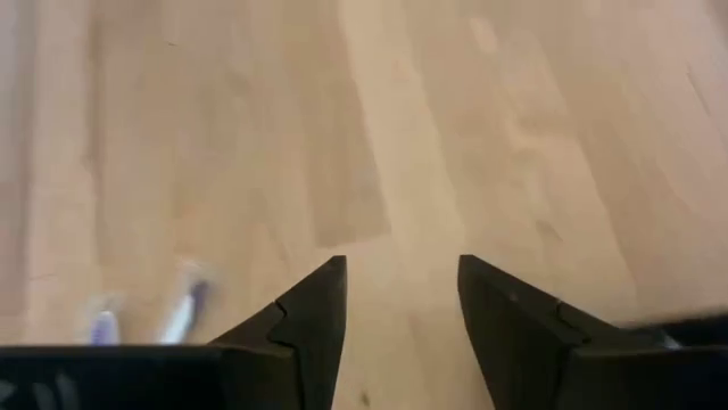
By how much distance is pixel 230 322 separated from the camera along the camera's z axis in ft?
0.727

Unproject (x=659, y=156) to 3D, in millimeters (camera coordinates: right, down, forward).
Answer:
(196, -33, 243)

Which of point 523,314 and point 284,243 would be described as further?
point 284,243

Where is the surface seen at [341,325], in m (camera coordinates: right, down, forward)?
(-0.006, 0.030, 0.094)

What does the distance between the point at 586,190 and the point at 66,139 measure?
0.360 m

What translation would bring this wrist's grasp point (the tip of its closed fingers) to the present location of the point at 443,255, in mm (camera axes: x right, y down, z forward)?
(38, 12, 120)

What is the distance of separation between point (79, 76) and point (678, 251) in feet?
1.416

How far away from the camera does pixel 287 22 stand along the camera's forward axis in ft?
0.924

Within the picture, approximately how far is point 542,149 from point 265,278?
0.200 m

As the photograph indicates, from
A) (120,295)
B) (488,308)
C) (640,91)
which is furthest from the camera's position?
(640,91)

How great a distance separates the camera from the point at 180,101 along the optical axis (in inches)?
10.44

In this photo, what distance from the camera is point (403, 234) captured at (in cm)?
23.4

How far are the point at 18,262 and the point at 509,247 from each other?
31.4cm

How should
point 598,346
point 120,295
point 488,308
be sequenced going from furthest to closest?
point 120,295 → point 488,308 → point 598,346

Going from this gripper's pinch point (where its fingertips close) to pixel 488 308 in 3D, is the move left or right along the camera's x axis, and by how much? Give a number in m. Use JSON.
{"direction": "right", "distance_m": 0.018}

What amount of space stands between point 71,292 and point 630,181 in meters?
0.367

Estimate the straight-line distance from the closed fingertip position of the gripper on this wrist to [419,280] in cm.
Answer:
12.2

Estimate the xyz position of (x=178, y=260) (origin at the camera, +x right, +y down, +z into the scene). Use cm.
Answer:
(-12.0, 3.4, 23.3)

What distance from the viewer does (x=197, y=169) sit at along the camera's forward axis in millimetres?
250

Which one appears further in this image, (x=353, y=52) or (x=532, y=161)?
(x=353, y=52)

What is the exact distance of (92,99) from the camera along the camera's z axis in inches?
10.54

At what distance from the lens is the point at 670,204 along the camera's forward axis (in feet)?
0.766

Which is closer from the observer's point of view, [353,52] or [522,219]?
[522,219]

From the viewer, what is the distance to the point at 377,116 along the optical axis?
257 millimetres

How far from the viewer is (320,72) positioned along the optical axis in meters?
0.268

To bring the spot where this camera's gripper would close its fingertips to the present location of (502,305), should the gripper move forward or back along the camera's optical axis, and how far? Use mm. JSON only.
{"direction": "back", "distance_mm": 31}

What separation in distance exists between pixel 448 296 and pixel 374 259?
0.050m
